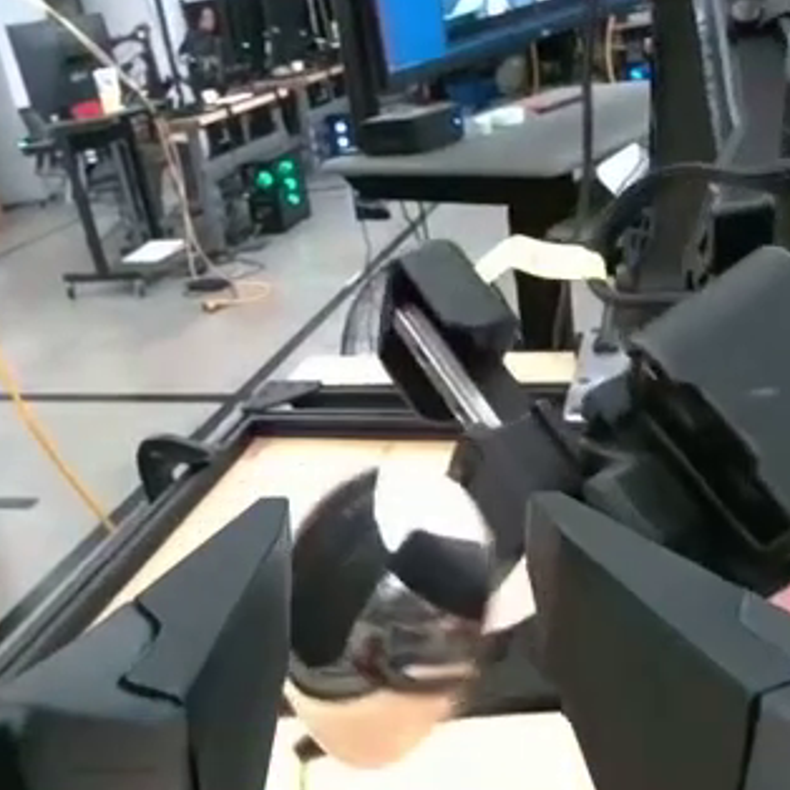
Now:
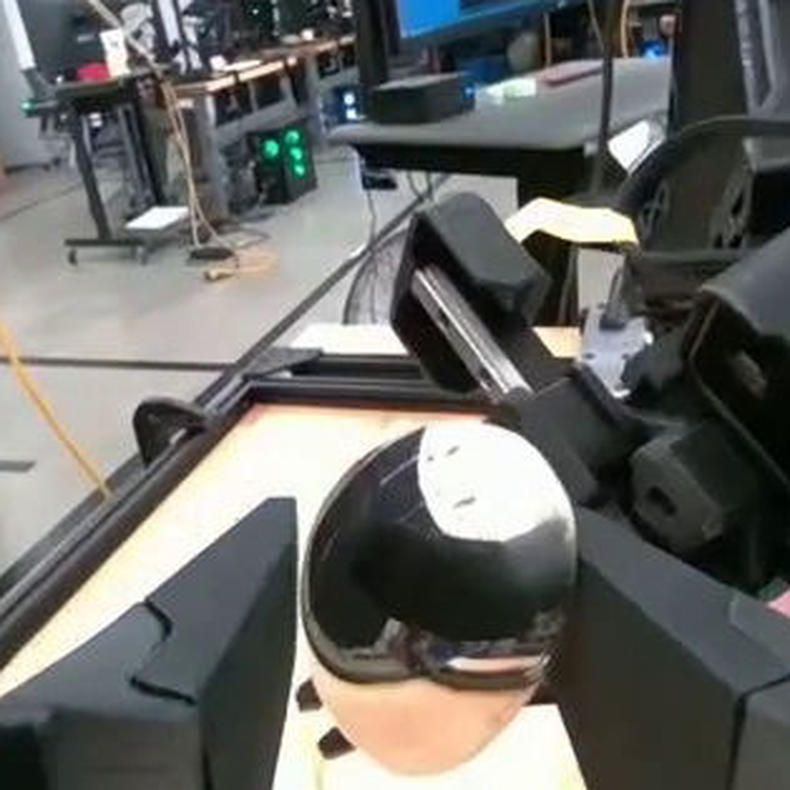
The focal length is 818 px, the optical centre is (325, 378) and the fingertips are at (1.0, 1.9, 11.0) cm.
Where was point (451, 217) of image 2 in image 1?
[424, 264]
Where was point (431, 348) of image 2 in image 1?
[414, 382]
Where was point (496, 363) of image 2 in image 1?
[470, 398]
